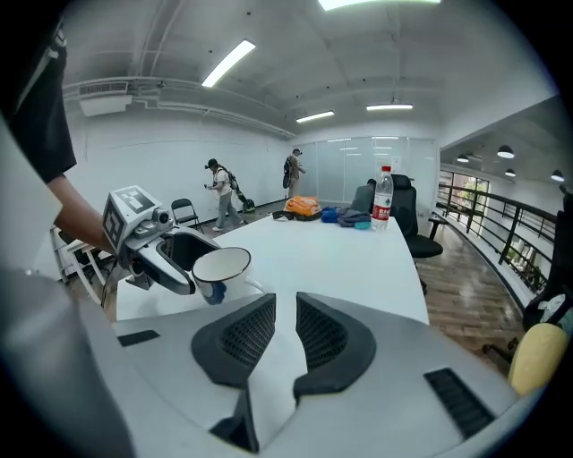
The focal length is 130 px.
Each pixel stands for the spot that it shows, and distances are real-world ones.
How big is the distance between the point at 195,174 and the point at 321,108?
184.79 inches

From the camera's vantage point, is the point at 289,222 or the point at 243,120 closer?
the point at 289,222

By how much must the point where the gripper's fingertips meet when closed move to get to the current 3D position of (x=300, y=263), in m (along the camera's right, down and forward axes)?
(0.047, 0.035, 0.218)

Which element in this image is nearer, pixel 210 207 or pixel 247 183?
pixel 210 207

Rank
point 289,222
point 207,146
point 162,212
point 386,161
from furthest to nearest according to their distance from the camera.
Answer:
point 386,161 → point 207,146 → point 289,222 → point 162,212

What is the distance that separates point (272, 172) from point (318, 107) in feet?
9.565

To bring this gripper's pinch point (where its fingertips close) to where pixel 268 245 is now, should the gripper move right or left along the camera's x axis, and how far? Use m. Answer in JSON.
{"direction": "left", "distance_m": 0.044}

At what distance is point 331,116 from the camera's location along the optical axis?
3949mm

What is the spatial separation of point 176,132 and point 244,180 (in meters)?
2.330

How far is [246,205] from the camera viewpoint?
4.259 meters

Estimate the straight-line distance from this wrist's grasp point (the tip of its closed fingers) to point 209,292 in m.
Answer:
0.098

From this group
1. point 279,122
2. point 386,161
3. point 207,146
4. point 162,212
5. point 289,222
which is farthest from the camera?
point 279,122

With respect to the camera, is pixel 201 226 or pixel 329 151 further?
pixel 329 151

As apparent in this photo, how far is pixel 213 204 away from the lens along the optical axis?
136.66 inches

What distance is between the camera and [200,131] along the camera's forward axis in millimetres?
2739

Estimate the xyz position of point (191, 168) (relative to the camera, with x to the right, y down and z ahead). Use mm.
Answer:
(-2307, -1466, 2827)

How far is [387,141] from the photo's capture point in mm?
3287

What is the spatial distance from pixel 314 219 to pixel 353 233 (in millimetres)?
197

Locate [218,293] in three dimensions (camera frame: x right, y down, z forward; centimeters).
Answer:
(-7.9, 8.1, 14.6)

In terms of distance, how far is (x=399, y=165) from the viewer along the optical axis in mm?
3311

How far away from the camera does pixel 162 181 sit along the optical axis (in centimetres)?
237.2

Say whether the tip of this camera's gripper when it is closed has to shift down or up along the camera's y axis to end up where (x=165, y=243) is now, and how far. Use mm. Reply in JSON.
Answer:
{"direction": "up", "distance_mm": 27}

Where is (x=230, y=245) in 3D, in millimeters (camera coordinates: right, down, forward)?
(-181, 61, 437)

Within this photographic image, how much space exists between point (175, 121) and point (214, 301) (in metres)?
4.165

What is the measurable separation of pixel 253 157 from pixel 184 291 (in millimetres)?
4792

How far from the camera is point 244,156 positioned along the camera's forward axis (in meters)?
3.913

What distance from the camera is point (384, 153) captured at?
11.352 feet
